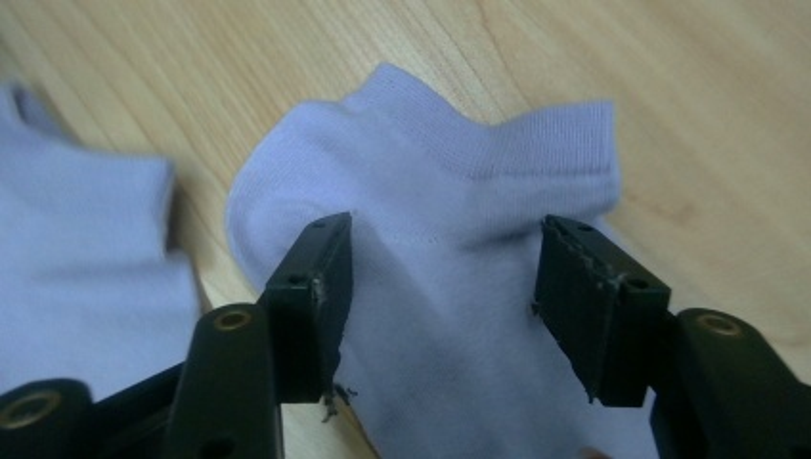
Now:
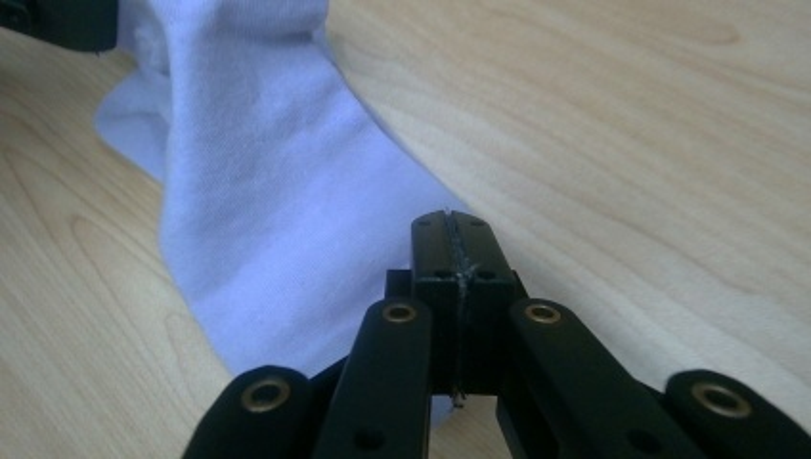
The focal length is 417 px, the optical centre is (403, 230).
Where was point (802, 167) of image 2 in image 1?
out of view
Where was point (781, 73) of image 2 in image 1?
out of view
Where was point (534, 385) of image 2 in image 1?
on the gripper
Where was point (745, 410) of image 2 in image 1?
on the gripper
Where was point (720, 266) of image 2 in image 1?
out of view
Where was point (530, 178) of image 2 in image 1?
out of view
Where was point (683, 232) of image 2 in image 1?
out of view
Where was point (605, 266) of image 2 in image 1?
out of view
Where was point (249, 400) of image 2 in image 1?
on the gripper
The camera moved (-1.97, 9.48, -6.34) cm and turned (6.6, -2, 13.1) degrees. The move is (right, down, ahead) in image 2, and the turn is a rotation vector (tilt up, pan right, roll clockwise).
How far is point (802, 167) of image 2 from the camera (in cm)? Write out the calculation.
In image 1: out of view, so can't triangulate
Estimated depth ≈ 14.7 cm
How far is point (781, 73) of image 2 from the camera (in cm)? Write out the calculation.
In image 1: out of view, so can't triangulate
Estimated depth ≈ 16.1 cm
